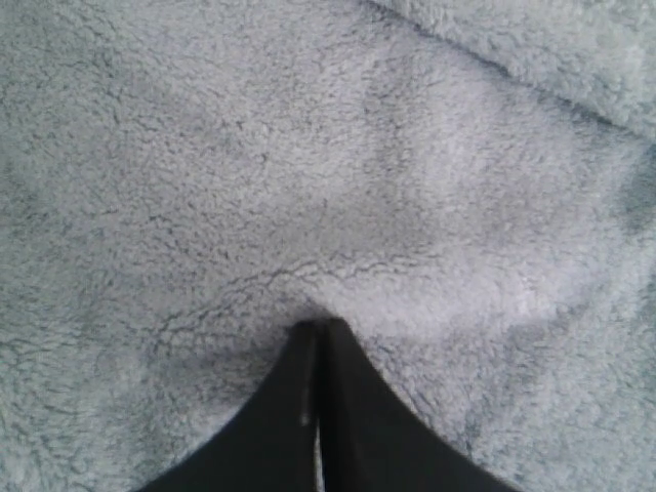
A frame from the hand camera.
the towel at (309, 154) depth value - 0.126 m
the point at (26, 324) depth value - 0.123 m
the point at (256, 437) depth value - 0.071 m
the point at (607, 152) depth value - 0.124 m
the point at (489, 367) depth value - 0.119 m
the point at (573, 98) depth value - 0.126 m
